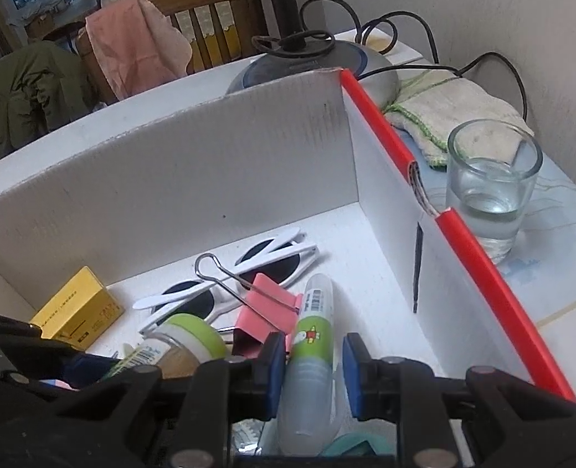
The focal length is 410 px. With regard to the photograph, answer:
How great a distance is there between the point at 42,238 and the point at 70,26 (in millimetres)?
3398

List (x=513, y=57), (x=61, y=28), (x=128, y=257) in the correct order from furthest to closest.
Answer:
(x=61, y=28) > (x=513, y=57) > (x=128, y=257)

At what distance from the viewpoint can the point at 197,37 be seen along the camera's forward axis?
1019mm

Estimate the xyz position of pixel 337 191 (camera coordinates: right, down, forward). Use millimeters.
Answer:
(35, -30, 289)

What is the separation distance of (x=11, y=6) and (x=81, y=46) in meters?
4.374

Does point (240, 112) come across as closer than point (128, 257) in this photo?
Yes

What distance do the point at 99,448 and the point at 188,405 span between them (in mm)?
23

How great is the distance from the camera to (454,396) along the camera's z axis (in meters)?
0.082

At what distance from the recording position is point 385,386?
9.4 cm

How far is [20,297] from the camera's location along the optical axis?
27.6 cm

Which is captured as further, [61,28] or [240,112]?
[61,28]

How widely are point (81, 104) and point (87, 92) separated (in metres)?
0.039

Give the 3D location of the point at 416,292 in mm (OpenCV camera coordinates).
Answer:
(69, 32, 216)

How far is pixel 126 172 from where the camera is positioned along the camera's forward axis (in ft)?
0.790

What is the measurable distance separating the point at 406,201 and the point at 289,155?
0.334 ft

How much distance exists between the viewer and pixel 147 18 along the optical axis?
0.911 m

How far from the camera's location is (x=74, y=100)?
1044 millimetres

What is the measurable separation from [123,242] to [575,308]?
30.3 cm

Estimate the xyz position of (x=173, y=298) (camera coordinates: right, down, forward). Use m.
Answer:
(-0.080, 0.044, 0.276)

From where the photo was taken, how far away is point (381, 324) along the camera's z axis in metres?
0.235

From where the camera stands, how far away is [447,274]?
0.516 feet

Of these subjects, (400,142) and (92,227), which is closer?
(400,142)

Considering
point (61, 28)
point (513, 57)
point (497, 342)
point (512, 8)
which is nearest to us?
point (497, 342)
